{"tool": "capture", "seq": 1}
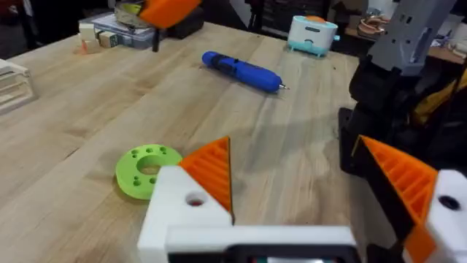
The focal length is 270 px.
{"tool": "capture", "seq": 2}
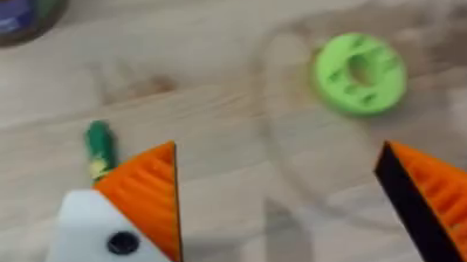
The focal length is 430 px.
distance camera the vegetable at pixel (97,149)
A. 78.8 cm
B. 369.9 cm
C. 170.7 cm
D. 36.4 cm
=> D
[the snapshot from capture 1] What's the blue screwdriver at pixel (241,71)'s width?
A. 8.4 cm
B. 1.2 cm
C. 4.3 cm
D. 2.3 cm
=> C
